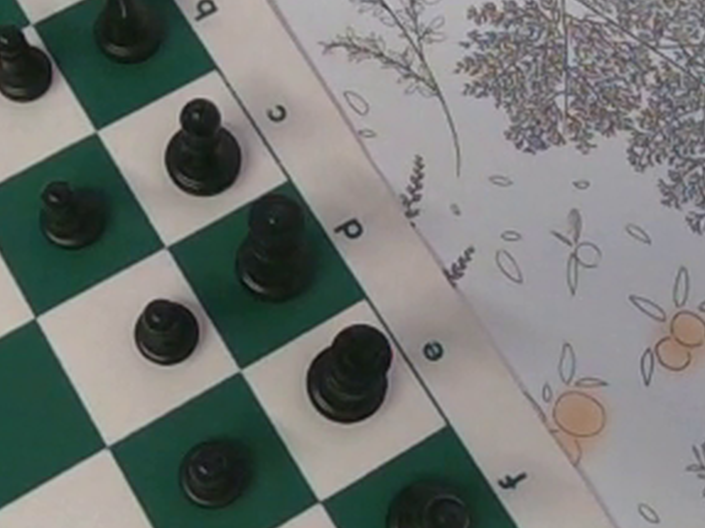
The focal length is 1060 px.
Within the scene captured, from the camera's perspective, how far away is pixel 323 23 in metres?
0.29

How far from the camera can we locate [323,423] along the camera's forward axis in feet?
0.84

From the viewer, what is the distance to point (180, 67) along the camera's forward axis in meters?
0.28

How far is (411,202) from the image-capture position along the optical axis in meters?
0.28

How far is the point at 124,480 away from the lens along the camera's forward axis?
0.25 meters

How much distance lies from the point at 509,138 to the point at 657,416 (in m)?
0.08

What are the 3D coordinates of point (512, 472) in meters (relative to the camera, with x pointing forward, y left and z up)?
(0.258, -0.038, -0.050)

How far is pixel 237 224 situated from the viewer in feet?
0.89

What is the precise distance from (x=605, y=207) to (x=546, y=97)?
34 mm

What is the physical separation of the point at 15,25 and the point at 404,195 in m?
0.11

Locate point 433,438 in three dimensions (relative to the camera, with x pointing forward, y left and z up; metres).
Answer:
(0.258, -0.019, -0.042)

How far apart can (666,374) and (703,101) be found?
7.8 centimetres

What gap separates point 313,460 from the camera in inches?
9.99

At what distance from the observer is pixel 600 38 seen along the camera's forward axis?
29.8 centimetres

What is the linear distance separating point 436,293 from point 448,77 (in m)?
0.06

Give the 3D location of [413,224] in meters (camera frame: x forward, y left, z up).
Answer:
(0.276, -0.015, 0.010)

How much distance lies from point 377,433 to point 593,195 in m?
0.09

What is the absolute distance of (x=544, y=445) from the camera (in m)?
0.26
